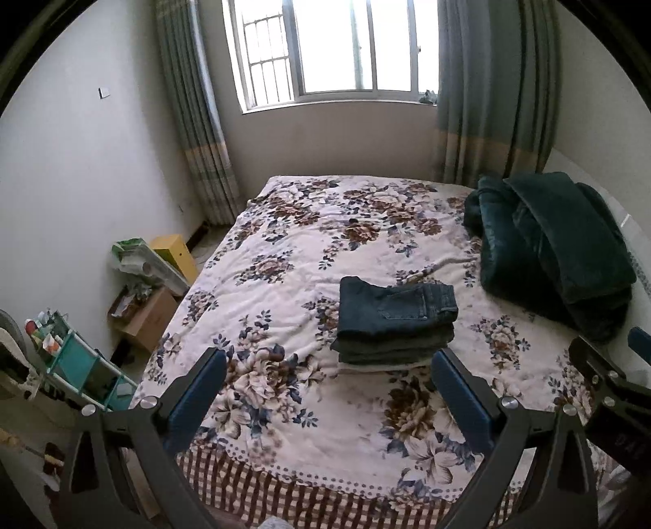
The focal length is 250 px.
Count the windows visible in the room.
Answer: One
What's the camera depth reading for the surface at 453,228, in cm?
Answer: 106.4
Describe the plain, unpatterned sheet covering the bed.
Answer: It isn't plain; it has a floral pattern.
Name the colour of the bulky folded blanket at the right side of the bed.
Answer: Dark green
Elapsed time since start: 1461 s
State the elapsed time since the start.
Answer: 1461 s
